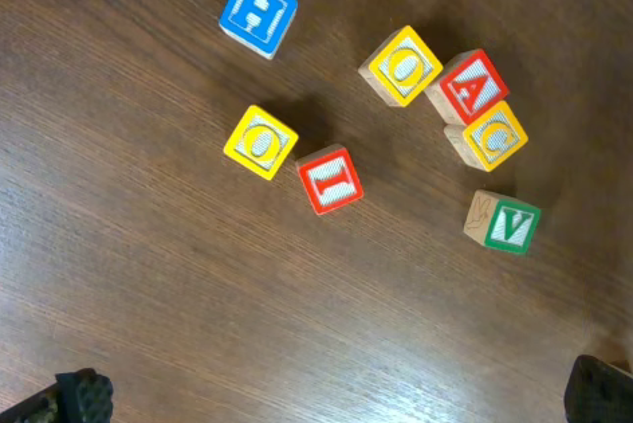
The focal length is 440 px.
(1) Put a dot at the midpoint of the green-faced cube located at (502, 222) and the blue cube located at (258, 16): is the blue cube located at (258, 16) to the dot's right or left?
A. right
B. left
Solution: B. left
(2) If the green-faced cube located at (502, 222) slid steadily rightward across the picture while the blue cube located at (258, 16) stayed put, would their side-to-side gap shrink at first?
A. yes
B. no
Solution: B. no
